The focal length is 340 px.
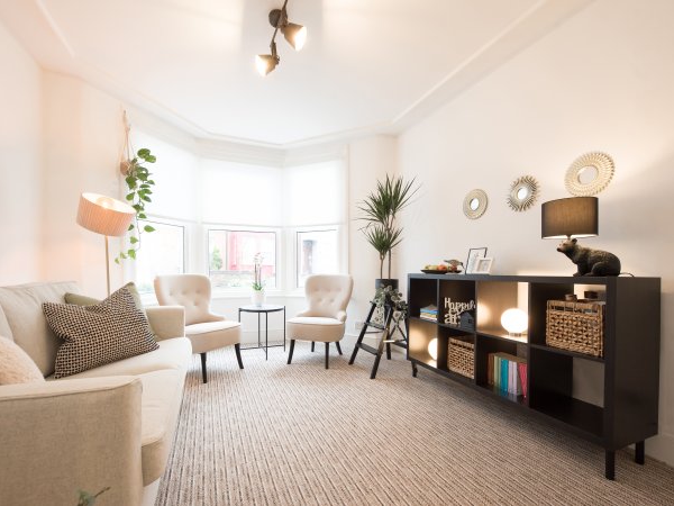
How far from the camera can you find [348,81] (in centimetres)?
305

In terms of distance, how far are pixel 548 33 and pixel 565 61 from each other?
0.28 m

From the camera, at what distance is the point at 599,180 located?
210 cm

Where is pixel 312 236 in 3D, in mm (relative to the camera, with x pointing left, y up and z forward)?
(350, 232, 4786)

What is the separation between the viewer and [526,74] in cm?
257

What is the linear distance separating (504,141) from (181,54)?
269 cm

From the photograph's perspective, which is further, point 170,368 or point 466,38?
point 466,38

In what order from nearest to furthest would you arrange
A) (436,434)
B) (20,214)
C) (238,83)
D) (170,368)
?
(170,368), (436,434), (20,214), (238,83)

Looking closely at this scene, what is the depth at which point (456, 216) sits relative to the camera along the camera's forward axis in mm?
3273

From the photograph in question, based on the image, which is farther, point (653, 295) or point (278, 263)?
point (278, 263)

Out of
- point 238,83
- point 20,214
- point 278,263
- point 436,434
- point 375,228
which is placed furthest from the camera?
point 278,263

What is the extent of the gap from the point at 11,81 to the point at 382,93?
9.67 feet

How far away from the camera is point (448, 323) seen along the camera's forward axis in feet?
8.80

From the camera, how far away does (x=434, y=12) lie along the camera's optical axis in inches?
88.5

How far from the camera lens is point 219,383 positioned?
289cm

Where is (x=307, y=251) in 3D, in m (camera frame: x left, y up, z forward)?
(0.43, 0.02, 4.82)

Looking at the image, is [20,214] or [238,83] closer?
[20,214]

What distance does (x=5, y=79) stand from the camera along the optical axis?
2.29 metres

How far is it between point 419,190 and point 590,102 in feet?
5.89

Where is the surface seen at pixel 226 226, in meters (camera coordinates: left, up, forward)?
(1.49, 0.35, 4.49)

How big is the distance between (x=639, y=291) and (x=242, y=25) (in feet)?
9.48

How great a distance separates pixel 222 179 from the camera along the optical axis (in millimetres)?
4493

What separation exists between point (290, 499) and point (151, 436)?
755 mm
